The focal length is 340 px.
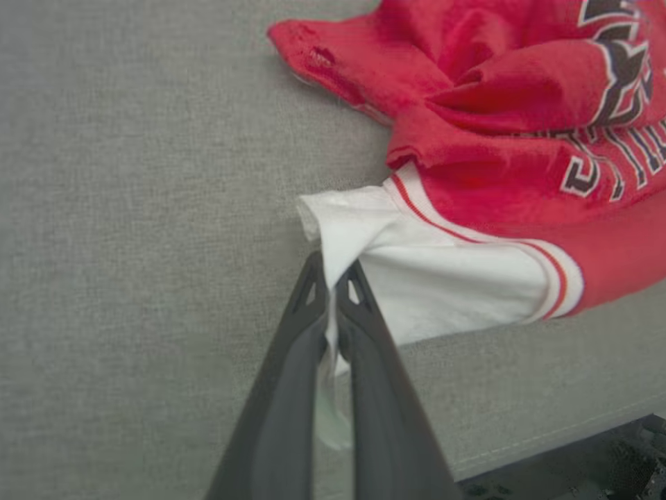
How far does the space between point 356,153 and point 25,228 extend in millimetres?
160

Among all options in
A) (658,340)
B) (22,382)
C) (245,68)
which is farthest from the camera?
(658,340)

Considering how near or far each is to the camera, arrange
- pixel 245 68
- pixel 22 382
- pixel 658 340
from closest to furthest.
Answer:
1. pixel 22 382
2. pixel 245 68
3. pixel 658 340

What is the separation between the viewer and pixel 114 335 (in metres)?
0.144

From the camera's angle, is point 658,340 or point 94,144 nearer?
point 94,144

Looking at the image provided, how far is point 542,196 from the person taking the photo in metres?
0.180

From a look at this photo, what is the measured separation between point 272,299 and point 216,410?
0.055 m

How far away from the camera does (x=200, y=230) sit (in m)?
0.157

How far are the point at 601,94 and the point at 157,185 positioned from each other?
214 mm

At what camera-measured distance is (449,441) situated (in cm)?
16.8

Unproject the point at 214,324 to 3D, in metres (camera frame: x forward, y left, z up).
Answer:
(0.153, 0.054, -0.034)

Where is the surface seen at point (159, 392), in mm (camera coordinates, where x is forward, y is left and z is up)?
(146, 76, -62)

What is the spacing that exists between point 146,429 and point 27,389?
5.2 cm

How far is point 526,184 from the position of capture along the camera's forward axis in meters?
0.175

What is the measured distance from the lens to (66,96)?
0.157m

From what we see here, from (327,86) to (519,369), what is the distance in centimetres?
17.7

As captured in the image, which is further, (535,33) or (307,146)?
(535,33)

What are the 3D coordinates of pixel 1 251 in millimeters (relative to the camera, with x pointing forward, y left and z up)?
(140, 147, -1)

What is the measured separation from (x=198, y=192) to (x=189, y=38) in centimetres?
9.0

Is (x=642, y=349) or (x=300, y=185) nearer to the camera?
(x=300, y=185)

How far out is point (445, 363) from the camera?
6.80 inches

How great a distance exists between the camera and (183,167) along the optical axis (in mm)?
161

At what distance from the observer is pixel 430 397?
0.556 ft
